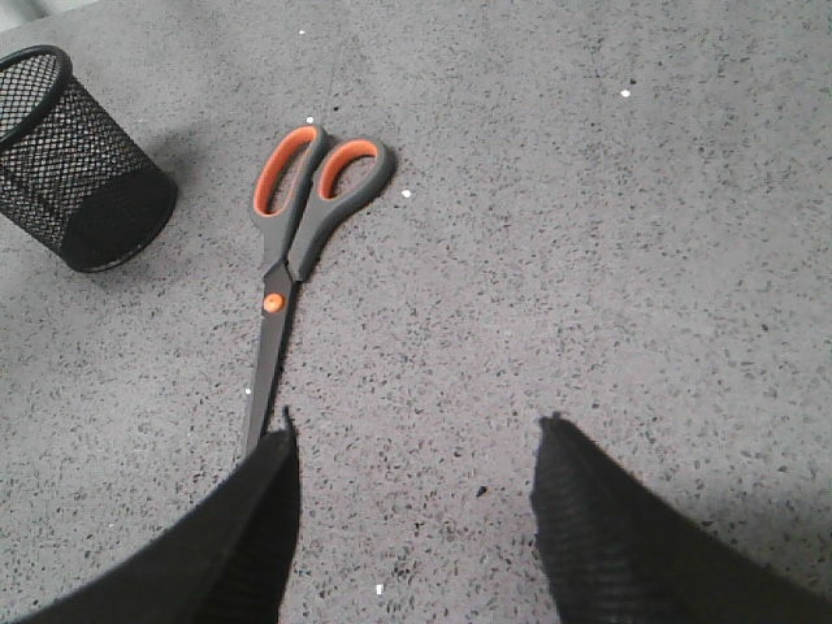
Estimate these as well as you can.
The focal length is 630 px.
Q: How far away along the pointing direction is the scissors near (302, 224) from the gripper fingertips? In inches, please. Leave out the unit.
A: 9.0
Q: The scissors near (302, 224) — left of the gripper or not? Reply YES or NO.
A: YES.
